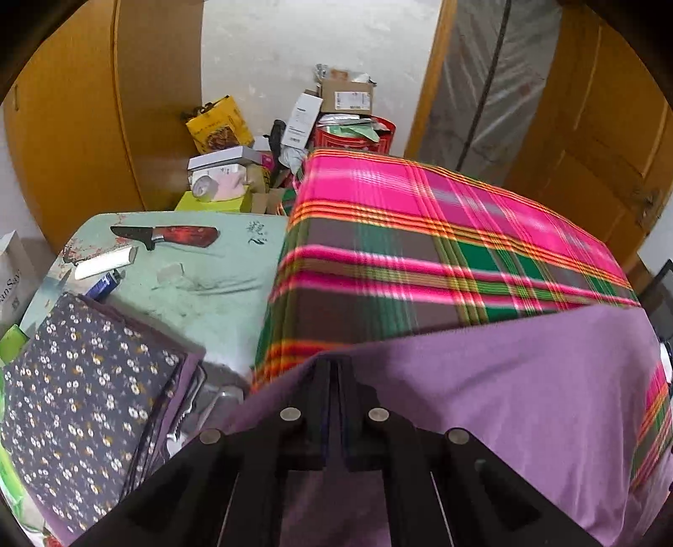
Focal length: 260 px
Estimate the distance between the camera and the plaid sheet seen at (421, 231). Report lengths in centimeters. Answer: 21.8
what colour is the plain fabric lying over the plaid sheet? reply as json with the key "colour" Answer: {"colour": "purple"}
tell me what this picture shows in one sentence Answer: a gripper reaches toward fabric draped over a plaid sheet, next to a worn tabletop with a knife and a folded flowered cloth on it.
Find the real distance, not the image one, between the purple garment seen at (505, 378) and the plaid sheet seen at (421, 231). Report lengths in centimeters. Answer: 14.4
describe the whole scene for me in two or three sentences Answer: it's a cluttered room with a plaid-covered surface on the right and a worn tabletop on the left, where a knife and a folded flowered cloth are lying. behind them there's a pile of boxes, bags and a basket against a pale wall, with wooden furniture on the left and a wooden door on the right. the dark gripper sticks up from the bottom of the view.
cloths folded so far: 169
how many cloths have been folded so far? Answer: 169 cloths have been folded so far.
